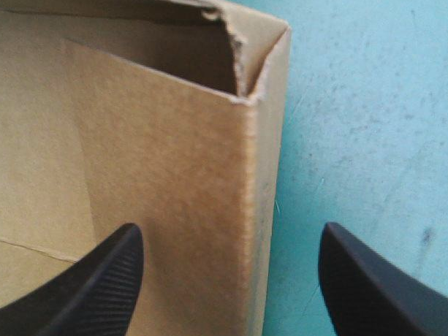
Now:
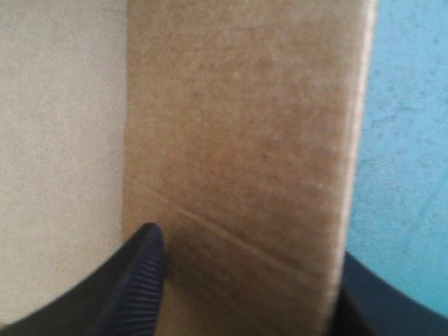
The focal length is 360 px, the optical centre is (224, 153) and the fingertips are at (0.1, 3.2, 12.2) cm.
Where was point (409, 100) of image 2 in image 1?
[377, 115]
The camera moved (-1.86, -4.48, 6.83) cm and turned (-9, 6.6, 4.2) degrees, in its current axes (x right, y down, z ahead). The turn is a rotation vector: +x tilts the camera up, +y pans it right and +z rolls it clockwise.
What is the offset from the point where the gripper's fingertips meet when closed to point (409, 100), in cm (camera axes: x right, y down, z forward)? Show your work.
Match in image 1: (377, 115)
Lens distortion: small
Corrected for the turn = (377, 115) rotated by (9, -6.6, -4.2) degrees = (329, 50)
Disparity in x = 329 − 409 = -80 px
Pixels from centre = 329 − 224 = 105 px
Depth = (focal length × move right − pixels from centre × move ahead) ÷ disparity = (360 × (-1.86) − 105 × 6.83) ÷ (-80) = (-669.6 − 717.15) ÷ (-80) = -1386.75 ÷ (-80) = 17.3 cm
Right of the camera = (x − centre x) × depth ÷ focal length = (409 − 224) × 17.3 ÷ 360 = 8.9 cm
Down from the camera = (y − centre y) × depth ÷ focal length = (100 − 153) × 17.3 ÷ 360 = -2.5 cm
Offset = (right, down, depth) − fingertips = (8.9, -2.5, 17.3) − (0.1, 3.2, 12.2) = (8.8, -5.7, 5.1) cm
Between the fingers? no
